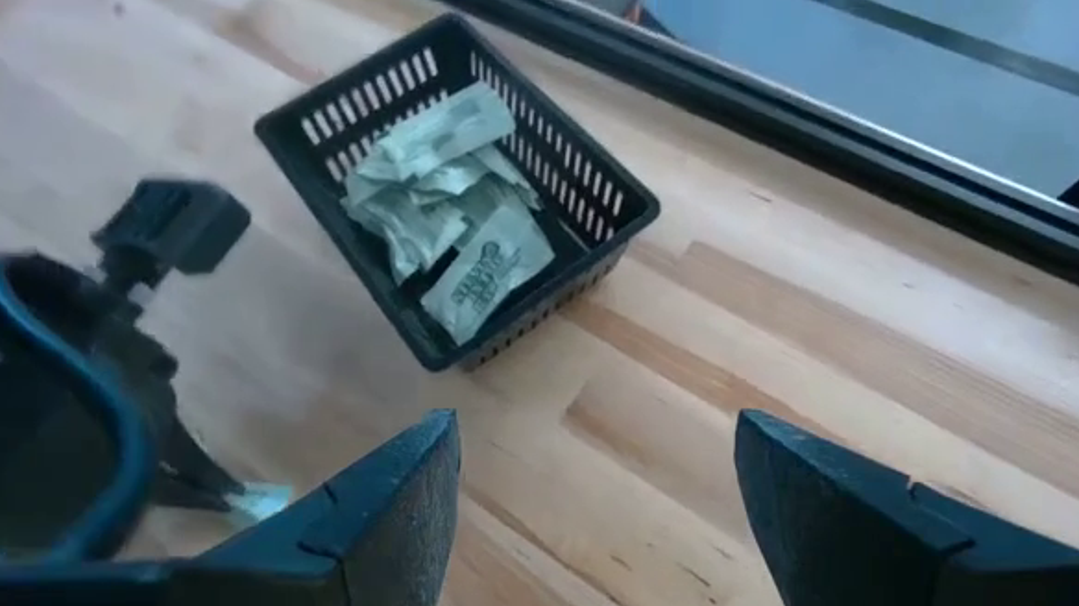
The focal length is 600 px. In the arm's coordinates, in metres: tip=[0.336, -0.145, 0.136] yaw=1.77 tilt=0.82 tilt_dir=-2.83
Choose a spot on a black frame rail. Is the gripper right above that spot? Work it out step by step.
Black frame rail: pixel (1026, 224)
Where the gripper would land: (622, 535)
Gap right in the image: about 0.189 m
Gap up in the image: about 0.130 m
Image right, in the arm's axes = (cos(yaw), sin(yaw)) = (cos(1.77), sin(1.77)) = (-0.198, 0.980)
Image up, in the arm's axes = (-sin(yaw), cos(yaw)) = (-0.980, -0.198)
Move = gap right * image right + gap up * image up = 0.189 * (-0.198, 0.980) + 0.130 * (-0.980, -0.198) = (-0.165, 0.159) m
Goal = tip + move = (0.336, -0.145) + (-0.165, 0.159) = (0.171, 0.014) m
Length of the move = sqrt((-0.165)^2 + 0.159^2) = 0.229 m
Lined up (within 0.02 m)? 0.229 >= 0.02, so no
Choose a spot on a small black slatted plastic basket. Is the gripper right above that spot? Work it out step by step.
Small black slatted plastic basket: pixel (320, 132)
Where the gripper would land: (622, 535)
Gap right in the image: about -0.135 m
Gap up in the image: about 0.180 m
Image right, in the arm's axes = (cos(yaw), sin(yaw)) = (cos(1.77), sin(1.77)) = (-0.198, 0.980)
Image up, in the arm's axes = (-sin(yaw), cos(yaw)) = (-0.980, -0.198)
Move = gap right * image right + gap up * image up = -0.135 * (-0.198, 0.980) + 0.180 * (-0.980, -0.198) = (-0.150, -0.168) m
Goal = tip + move = (0.336, -0.145) + (-0.150, -0.168) = (0.186, -0.313) m
Length of the move = sqrt((-0.150)^2 + (-0.168)^2) = 0.225 m
Lined up (within 0.02 m)? 0.225 >= 0.02, so no
